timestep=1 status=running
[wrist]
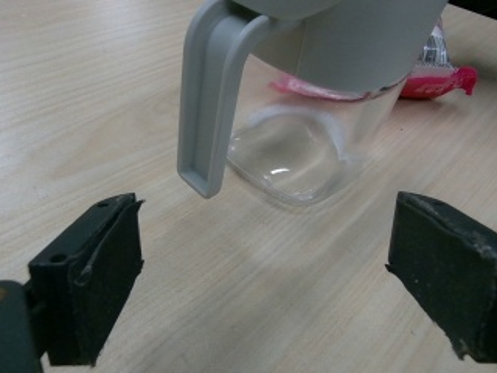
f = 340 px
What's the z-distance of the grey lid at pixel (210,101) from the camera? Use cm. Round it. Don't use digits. Eleven centimetres.
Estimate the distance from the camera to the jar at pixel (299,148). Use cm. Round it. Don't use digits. Twenty-one centimetres.
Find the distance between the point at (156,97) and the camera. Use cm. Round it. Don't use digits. Twenty-three centimetres.
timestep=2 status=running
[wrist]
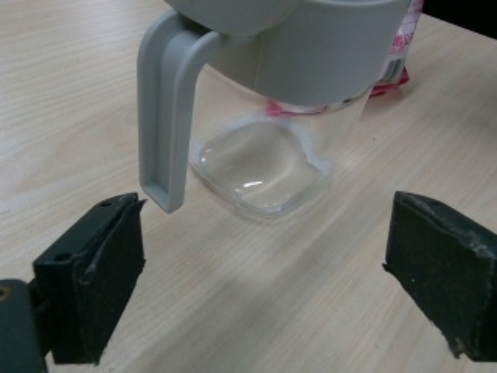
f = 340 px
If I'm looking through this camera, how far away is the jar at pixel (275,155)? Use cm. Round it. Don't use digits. Twenty-one centimetres.
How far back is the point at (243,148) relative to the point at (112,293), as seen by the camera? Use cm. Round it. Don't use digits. Thirteen centimetres.
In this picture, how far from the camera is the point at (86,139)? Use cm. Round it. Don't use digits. Nineteen centimetres.
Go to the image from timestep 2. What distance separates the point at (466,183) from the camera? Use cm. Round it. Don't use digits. Twenty-two centimetres.
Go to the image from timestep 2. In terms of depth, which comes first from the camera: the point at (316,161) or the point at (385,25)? The point at (385,25).
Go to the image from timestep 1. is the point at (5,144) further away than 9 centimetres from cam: Yes.
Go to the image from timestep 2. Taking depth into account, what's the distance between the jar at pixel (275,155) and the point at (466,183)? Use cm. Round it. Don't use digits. Thirteen centimetres.
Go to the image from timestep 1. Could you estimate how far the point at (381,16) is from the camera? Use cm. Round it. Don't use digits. Ten centimetres.
